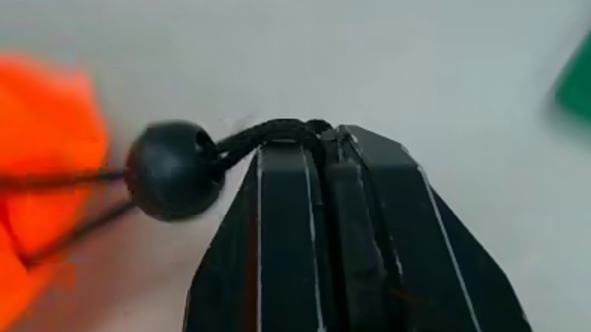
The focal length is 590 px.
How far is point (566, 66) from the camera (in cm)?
34.3
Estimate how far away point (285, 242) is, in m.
0.065
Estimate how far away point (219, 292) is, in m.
0.063
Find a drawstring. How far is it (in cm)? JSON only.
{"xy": [174, 169], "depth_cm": 9.0}
